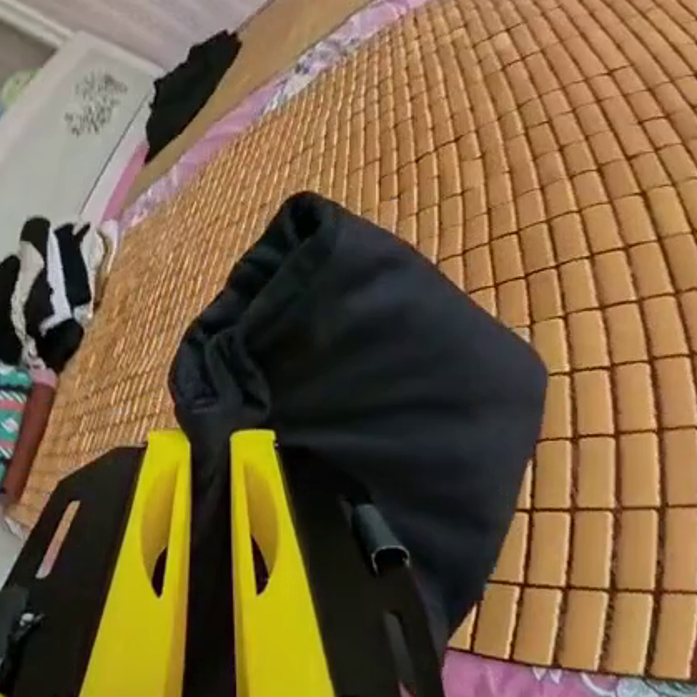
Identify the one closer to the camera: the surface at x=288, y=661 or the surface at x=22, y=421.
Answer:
The closer one is the surface at x=288, y=661.
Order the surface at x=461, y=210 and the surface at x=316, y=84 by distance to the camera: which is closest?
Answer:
Going with the surface at x=461, y=210.
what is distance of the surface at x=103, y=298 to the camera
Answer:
Depth: 101.2cm.
